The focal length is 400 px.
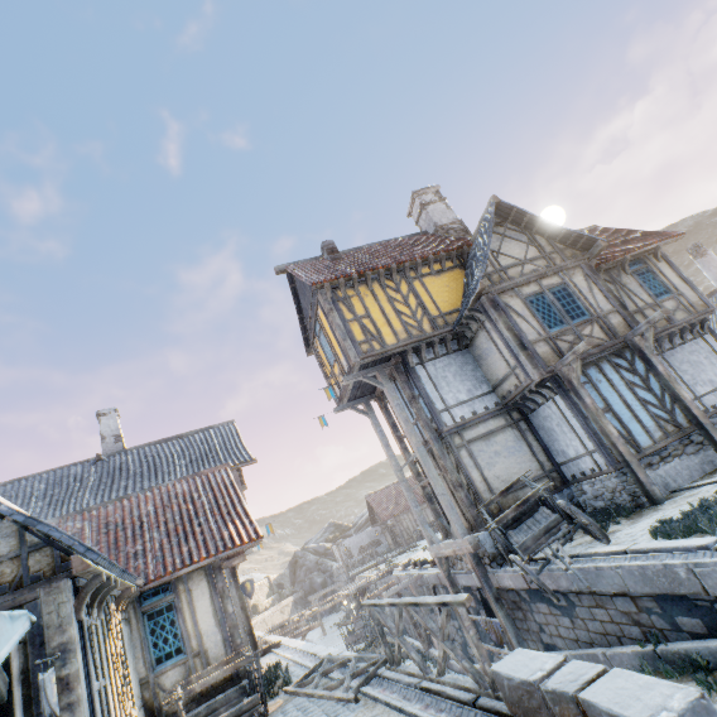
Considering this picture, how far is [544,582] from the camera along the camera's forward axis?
29.1 ft

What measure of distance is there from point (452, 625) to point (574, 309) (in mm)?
11938

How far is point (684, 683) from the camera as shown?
593cm

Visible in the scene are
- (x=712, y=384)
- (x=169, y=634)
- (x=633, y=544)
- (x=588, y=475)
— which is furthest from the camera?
(x=712, y=384)

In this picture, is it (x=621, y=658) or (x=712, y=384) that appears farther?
(x=712, y=384)

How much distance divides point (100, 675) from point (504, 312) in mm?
12290

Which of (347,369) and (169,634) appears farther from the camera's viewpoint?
(347,369)

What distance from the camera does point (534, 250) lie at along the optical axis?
45.0 ft

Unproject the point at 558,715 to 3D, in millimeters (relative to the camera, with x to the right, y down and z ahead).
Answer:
(1595, 2845, 3224)

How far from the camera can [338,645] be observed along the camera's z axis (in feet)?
91.1

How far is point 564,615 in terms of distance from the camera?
29.4ft

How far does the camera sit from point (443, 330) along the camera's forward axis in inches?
547

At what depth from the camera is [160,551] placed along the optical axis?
10873 mm

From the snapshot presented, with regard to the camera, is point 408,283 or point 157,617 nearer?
point 157,617

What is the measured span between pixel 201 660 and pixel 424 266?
1370cm

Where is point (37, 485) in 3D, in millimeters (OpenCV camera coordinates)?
(-13223, 5218, 16272)

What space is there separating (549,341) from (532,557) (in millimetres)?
6116

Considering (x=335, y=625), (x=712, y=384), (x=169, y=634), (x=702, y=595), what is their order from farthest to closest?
(x=335, y=625) → (x=712, y=384) → (x=169, y=634) → (x=702, y=595)

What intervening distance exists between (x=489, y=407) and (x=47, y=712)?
1219cm

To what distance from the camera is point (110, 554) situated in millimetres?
10734

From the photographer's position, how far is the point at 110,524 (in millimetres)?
11726

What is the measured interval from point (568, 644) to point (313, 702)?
19.2 feet

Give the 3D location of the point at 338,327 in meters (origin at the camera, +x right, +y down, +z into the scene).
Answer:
(-0.65, -1.02, 13.35)
